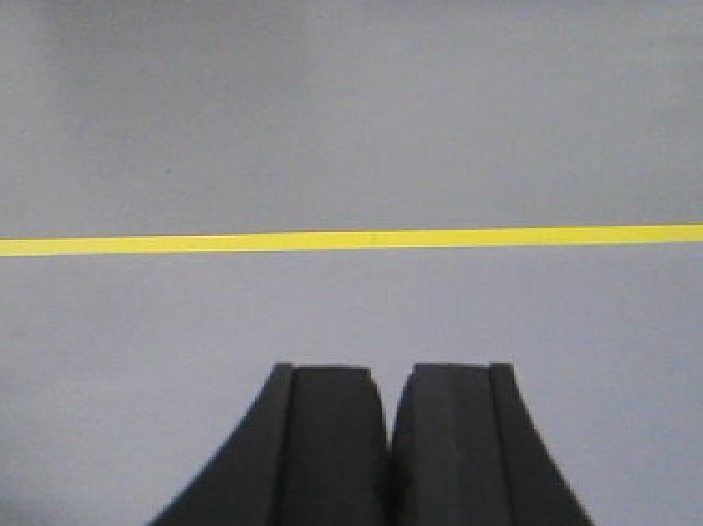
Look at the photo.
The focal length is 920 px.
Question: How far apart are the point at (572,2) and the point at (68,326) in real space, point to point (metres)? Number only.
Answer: 1.679

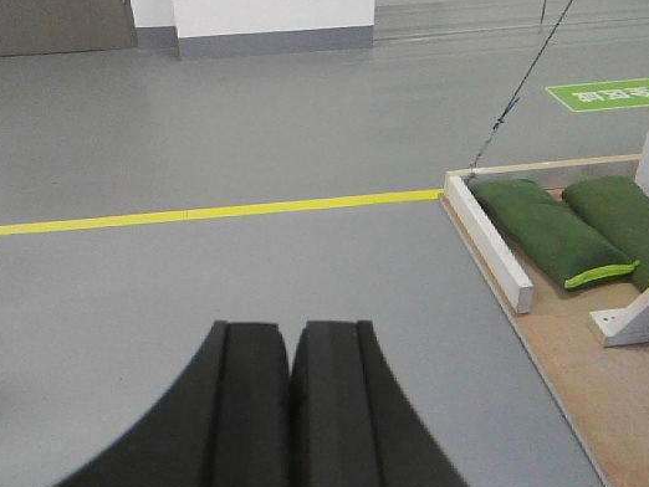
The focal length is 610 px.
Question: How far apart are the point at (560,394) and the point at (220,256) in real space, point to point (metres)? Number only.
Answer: 0.867

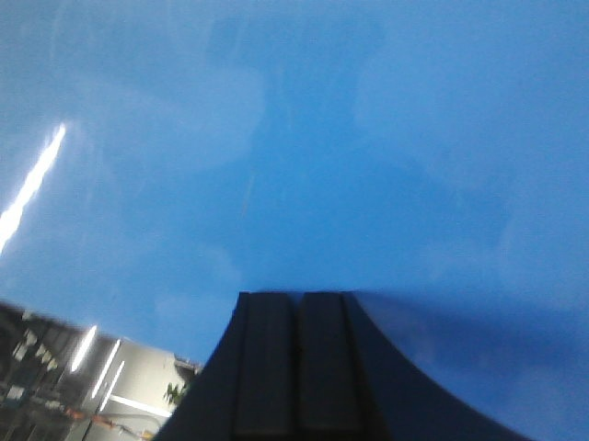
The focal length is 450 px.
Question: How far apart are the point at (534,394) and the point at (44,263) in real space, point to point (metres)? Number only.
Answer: 0.137

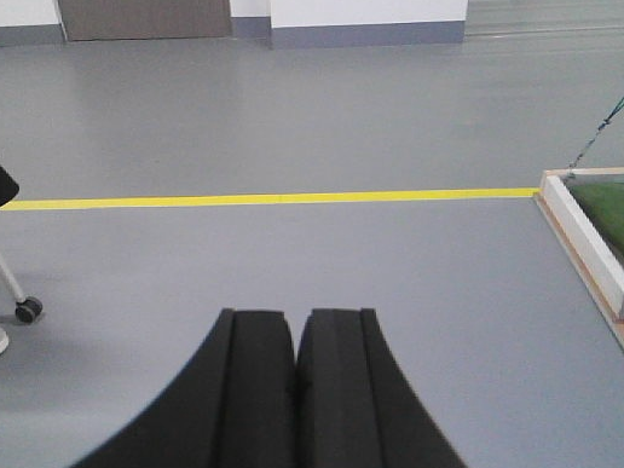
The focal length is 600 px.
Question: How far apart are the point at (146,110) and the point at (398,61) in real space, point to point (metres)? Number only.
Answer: 1.173

